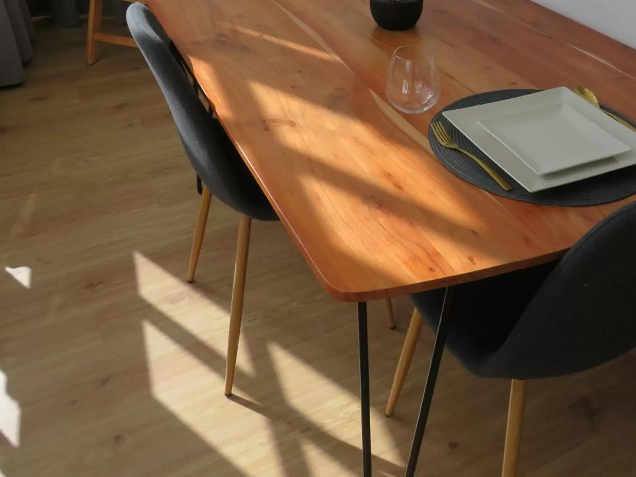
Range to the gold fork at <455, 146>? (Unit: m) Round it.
1.52
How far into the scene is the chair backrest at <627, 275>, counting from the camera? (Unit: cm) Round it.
133
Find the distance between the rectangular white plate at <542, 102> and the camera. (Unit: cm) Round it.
163
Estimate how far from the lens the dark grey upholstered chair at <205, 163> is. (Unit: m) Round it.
1.73
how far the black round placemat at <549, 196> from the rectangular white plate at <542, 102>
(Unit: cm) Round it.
25
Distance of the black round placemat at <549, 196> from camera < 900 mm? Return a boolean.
False
